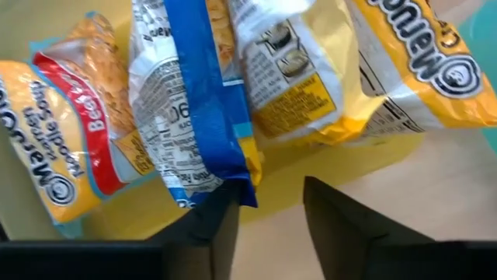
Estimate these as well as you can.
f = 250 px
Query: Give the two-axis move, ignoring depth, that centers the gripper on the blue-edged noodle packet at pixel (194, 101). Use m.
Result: 0.031 m left, 0.038 m up.
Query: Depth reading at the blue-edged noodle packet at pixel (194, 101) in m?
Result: 0.092 m.
